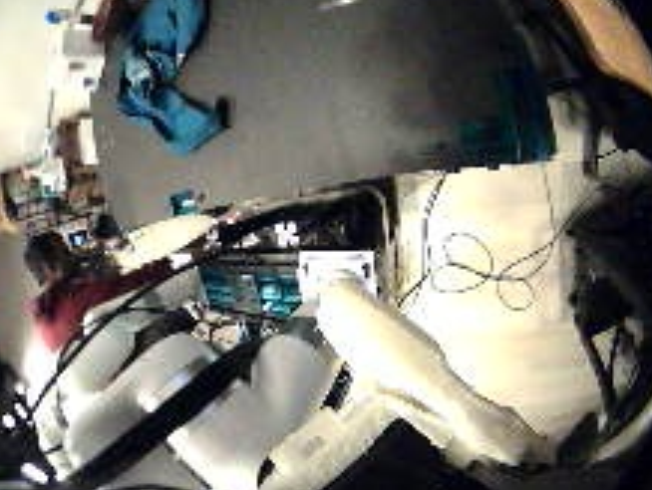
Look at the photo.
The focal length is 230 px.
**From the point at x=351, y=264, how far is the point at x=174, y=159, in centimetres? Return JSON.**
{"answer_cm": 38.7}

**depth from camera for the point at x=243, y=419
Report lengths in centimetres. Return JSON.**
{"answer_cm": 16.5}

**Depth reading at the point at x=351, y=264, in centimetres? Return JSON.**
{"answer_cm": 36.7}

